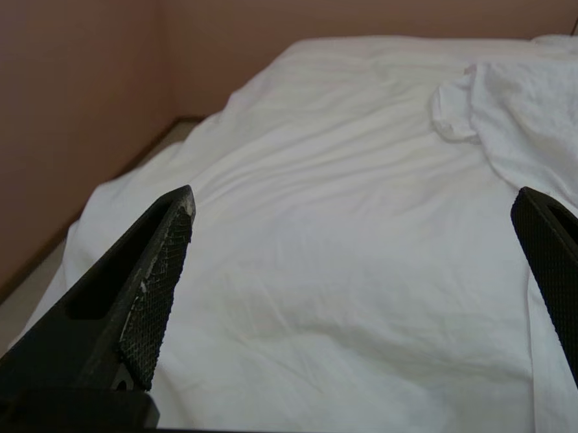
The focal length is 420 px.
- Which lies at a shorter distance from the camera: point (x=244, y=406) or point (x=405, y=161)?
- point (x=244, y=406)
- Less than 20cm from the camera: is that where point (x=561, y=393) is?
- nope
- Quick one: depth of point (x=152, y=173)? No need to be exact.
- 62cm
- What's the distance from my viewpoint to point (x=466, y=277)? No need to be exact.
- 44cm
- Could you estimate how far point (x=309, y=37) is from the camera? No need to be exact.
- 238cm
- Next, the distance between point (x=561, y=393) and point (x=152, y=173). No need to be exact.
- 56cm
- Tell me the distance from the viewpoint to point (x=331, y=340). No need to be exact.
- 44cm
- Distance between point (x=466, y=277) and point (x=331, y=340) please
No need to be exact.
- 16cm
